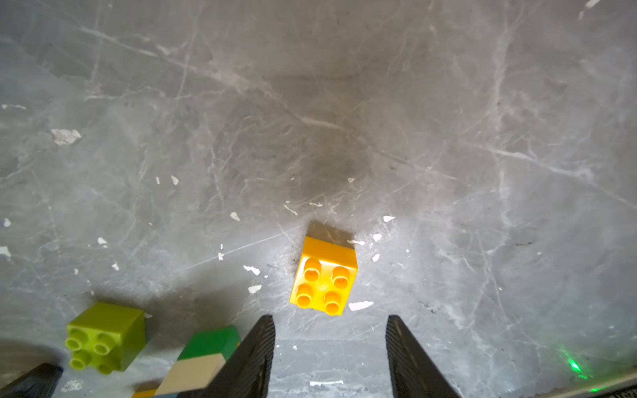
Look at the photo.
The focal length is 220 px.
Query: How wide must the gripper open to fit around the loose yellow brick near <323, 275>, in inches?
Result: 1.2
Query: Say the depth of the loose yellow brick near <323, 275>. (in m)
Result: 0.124
